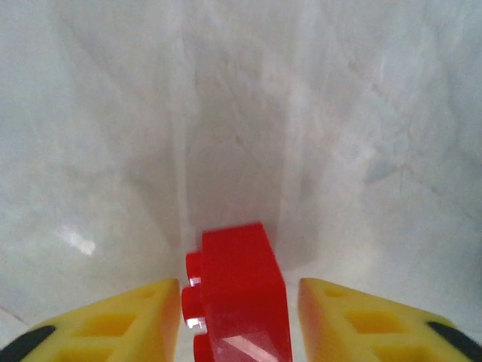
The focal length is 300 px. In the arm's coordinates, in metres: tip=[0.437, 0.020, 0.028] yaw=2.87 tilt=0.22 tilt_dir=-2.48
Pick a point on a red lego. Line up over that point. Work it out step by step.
Red lego: pixel (235, 294)
Spot straight below the gripper: (239, 294)
Gap right in the image ≈ -0.004 m
Gap up in the image ≈ 0.015 m
Image right, in the arm's axes = (cos(yaw), sin(yaw)) = (cos(2.87), sin(2.87)) = (-0.963, 0.268)
Image up, in the arm's axes = (-sin(yaw), cos(yaw)) = (-0.268, -0.963)
Move = gap right × image right + gap up × image up = -0.004 × (-0.963, 0.268) + 0.015 × (-0.268, -0.963) = (0.000, -0.016) m
New position = tip + move = (0.437, 0.020) + (0.000, -0.016) = (0.437, 0.004) m
Distance to move = √(0.000² + (-0.016)²) = 0.016 m
Lined up before the move (within 0.02 m)? 0.016 < 0.02, so yes
